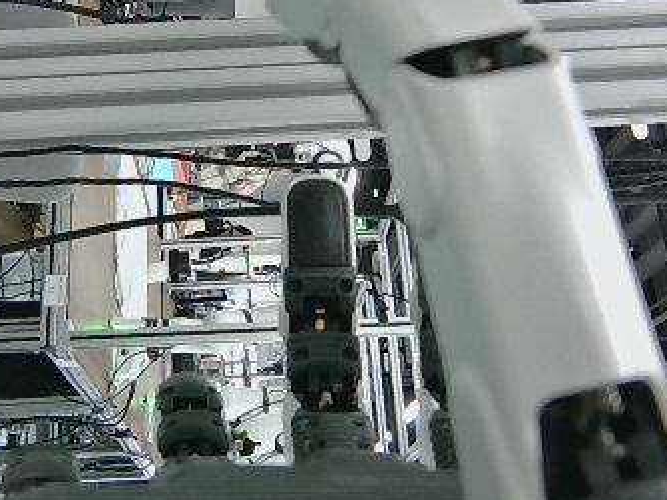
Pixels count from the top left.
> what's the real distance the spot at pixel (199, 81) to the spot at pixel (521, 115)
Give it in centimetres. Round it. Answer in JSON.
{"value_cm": 39}
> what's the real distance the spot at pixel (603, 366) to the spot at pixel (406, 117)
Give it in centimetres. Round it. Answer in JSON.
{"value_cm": 3}
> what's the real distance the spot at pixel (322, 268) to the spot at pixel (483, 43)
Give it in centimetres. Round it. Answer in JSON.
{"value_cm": 13}
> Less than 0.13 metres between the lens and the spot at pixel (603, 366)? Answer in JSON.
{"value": true}
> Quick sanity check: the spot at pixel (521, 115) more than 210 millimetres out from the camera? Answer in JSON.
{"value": false}
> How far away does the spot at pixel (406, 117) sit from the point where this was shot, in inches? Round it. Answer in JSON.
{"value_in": 4}
